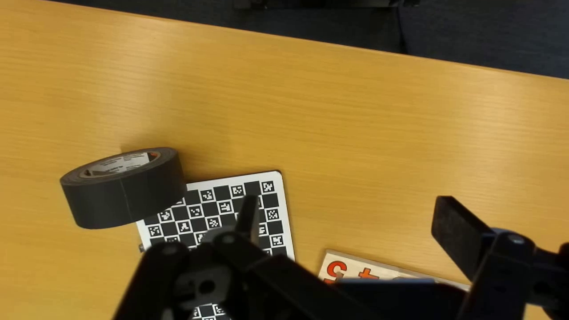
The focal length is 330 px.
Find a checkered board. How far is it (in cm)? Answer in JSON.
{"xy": [206, 210], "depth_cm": 43.1}
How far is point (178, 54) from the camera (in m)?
0.382
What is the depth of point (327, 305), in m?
0.077
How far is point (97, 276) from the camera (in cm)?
49.0
